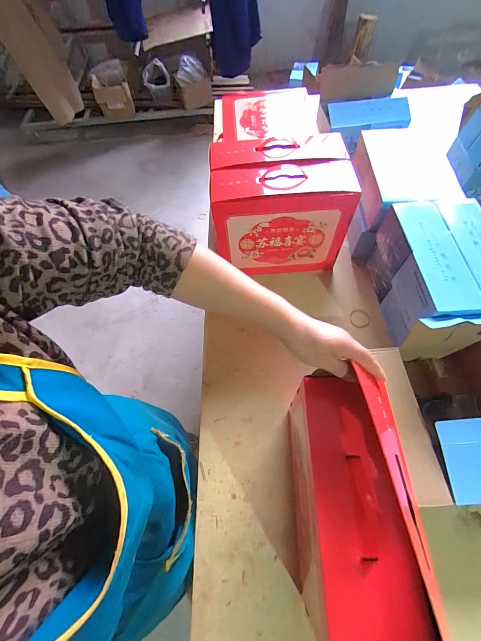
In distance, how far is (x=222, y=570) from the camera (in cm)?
55.0

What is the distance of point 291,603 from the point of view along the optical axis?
0.518m

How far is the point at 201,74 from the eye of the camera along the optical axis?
2.127 m

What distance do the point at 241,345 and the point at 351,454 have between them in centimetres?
41.3

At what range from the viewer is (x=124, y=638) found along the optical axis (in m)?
0.364

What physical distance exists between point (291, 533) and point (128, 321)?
4.352ft

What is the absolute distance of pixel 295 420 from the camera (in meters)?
0.537

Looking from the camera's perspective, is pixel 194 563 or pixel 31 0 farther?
pixel 31 0

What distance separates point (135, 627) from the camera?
38.0 cm

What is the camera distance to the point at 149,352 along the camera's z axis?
152.4 centimetres

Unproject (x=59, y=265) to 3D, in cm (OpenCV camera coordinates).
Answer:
(-15.5, -4.7, 24.4)

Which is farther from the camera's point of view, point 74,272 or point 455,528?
point 455,528

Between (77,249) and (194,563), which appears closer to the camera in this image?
(77,249)

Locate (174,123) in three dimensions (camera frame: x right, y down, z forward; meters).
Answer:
(-0.546, -1.622, 2.331)

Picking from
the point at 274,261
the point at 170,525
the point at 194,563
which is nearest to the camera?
the point at 170,525

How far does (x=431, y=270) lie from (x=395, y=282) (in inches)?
4.34

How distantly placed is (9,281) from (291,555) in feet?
2.158

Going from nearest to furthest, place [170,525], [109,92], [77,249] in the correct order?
[77,249] < [170,525] < [109,92]

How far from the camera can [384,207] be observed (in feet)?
2.281

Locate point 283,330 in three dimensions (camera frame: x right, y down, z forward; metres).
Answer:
(0.055, 0.012, 0.363)

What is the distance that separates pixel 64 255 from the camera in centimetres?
24.9

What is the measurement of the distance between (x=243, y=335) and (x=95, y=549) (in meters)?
0.569

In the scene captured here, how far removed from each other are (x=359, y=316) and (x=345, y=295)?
19.1 centimetres
